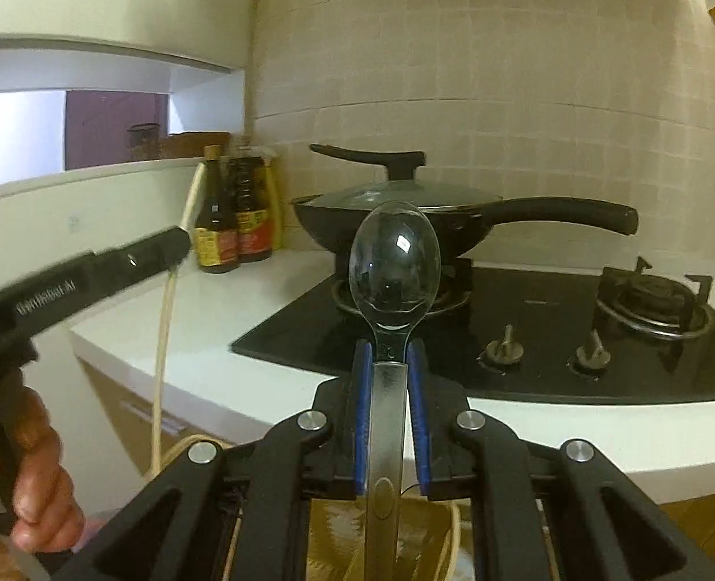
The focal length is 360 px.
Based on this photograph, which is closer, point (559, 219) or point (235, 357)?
point (559, 219)

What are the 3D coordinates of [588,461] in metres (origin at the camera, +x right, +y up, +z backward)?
(0.047, -0.037, -0.057)

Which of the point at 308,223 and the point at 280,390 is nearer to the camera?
the point at 280,390

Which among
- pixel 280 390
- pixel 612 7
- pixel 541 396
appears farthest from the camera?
pixel 612 7

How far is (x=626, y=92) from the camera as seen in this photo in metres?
0.51

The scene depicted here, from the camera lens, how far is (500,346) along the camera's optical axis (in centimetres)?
34.5

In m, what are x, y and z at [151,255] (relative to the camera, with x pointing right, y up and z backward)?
(-0.095, 0.014, -0.142)

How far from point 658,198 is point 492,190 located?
404 millimetres

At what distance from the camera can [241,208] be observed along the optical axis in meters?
0.76

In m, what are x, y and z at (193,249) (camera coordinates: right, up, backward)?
(-0.380, 0.089, -0.752)

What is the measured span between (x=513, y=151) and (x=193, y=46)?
777 mm

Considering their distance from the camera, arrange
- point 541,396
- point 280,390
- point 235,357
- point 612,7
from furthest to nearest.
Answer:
1. point 612,7
2. point 235,357
3. point 280,390
4. point 541,396

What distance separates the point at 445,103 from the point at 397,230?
68.8 centimetres

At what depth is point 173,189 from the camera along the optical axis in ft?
2.22

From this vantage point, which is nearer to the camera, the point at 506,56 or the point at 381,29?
the point at 506,56

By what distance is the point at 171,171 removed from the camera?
0.66m

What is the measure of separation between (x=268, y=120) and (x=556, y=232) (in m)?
0.77

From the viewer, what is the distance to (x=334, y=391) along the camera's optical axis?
3.73 inches

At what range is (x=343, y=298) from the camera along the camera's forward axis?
1.766 feet

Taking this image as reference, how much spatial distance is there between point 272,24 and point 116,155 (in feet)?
2.65

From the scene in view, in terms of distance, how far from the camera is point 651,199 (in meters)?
0.56

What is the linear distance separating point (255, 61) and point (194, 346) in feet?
2.60

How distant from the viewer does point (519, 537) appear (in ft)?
0.14
